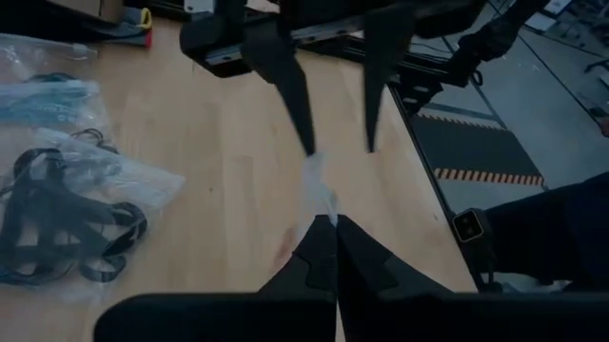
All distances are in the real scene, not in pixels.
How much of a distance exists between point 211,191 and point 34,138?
7.95 inches

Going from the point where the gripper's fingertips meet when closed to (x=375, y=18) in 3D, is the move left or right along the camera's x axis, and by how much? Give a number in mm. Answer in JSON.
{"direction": "right", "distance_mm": 29}

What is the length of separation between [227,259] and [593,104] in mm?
4572

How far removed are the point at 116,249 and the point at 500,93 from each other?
3.20 meters

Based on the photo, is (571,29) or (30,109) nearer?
(30,109)

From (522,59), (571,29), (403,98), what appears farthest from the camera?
(571,29)

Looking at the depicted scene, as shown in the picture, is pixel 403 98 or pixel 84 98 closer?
pixel 84 98

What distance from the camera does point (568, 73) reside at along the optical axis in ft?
12.11

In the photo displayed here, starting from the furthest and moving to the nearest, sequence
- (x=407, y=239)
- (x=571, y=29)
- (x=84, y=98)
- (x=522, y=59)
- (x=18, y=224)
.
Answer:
(x=571, y=29), (x=522, y=59), (x=407, y=239), (x=84, y=98), (x=18, y=224)

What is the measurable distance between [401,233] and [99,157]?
0.42 metres

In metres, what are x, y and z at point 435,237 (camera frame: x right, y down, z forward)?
(0.209, 0.105, 0.498)

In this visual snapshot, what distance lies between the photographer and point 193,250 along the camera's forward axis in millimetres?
350

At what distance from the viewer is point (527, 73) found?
329.1 centimetres

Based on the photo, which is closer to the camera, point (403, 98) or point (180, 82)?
point (180, 82)

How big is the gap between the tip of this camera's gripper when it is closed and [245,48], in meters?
0.13

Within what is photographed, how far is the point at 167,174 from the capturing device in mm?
369

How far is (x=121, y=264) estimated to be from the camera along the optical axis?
31.2 centimetres

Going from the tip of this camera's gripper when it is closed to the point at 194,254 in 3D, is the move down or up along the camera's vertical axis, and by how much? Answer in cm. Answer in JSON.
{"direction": "down", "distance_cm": 7.2}

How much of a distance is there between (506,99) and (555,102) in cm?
86.0

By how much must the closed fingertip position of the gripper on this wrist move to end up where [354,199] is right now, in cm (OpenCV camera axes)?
(6.4, 2.2, 37.0)

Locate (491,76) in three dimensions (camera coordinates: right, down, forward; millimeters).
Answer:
(1747, -920, 2882)

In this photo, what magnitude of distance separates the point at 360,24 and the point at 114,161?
0.32 meters

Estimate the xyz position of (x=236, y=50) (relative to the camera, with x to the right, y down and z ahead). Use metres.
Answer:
(-0.047, -0.083, 0.208)

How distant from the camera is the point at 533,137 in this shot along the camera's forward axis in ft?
8.17

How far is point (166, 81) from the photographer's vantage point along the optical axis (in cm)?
47.2

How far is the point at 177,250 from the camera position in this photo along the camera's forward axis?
0.34 meters

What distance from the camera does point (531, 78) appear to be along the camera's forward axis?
3253 mm
